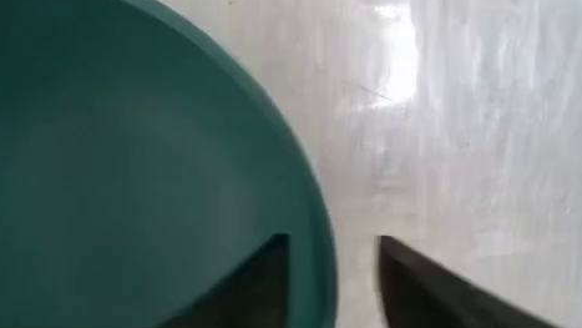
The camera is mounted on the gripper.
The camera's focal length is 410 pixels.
Q1. Is pixel (96, 90) further away from the camera than pixel (374, 45)? (Y/N)
A1. N.

Q2. Please tell me the depth of pixel (219, 106) as seen from the camera. Use metres. Leave out the unit.
A2. 0.158

Q3. Check: pixel (571, 205) nearer than 0.1 meters to camera? (Y/N)
A3. N.

